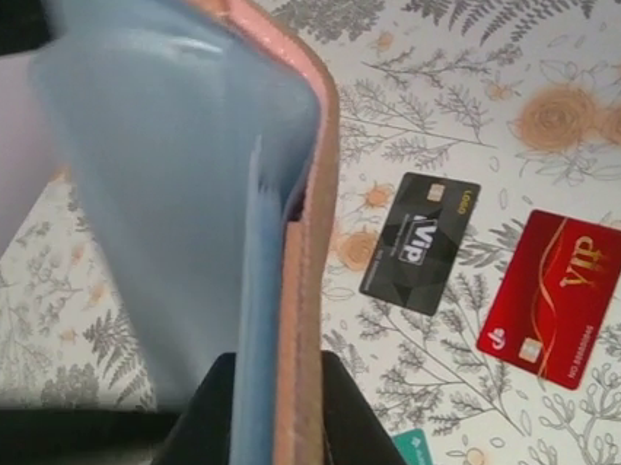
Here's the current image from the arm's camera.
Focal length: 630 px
Moving the black rectangular card @ (435,200) toward the red rectangular card @ (554,295): up or down, as seen in the picture?
a) up
b) down
b
Is the black rectangular card @ (435,200) less than 30 millimeters wide from edge to edge?
a) No
b) Yes
a
Versus the red rectangular card @ (554,295), is the black rectangular card @ (435,200) further right or further left in the image?
a) left
b) right
a
